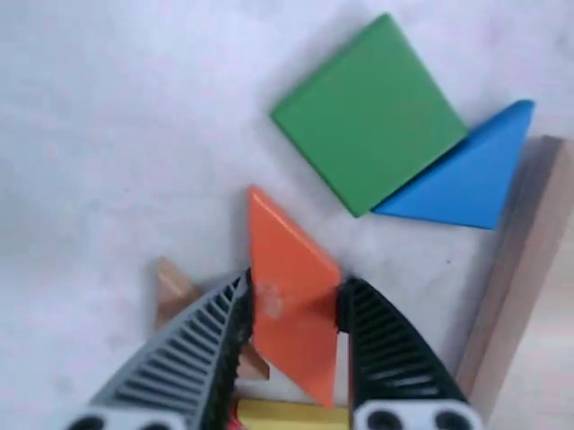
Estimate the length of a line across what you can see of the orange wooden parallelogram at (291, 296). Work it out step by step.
True size ≈ 2.3 cm
Edge pixels: (254, 298), (335, 294)
Size in the image = √((335 - 254)² + (298 - 294)²) = 81 px
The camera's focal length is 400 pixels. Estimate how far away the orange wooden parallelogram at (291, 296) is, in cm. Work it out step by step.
Distance = focal length · true size / size in the image = 400 · 2.3 / 81 = 11.4 cm
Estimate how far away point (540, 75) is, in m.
0.11
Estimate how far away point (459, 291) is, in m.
0.12
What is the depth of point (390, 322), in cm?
9.9
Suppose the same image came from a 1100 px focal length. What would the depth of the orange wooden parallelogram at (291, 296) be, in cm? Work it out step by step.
Distance = focal length · true size / size in the image = 1100 · 2.3 / 81 = 31.2 cm
